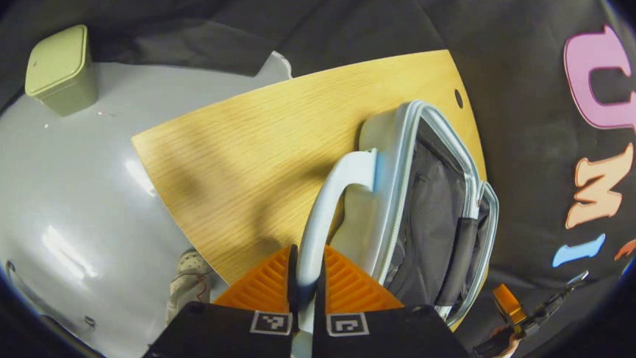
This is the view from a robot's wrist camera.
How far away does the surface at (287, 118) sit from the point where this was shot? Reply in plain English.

The scene depth at the surface at (287, 118) is 0.192 m.

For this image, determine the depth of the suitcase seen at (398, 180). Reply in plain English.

From the viewpoint of this photo, the suitcase seen at (398, 180) is 0.167 m away.

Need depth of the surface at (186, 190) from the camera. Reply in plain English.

In this image, the depth of the surface at (186, 190) is roughly 0.141 m.

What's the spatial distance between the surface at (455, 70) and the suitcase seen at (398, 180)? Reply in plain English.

The distance from the surface at (455, 70) to the suitcase seen at (398, 180) is 0.635 m.

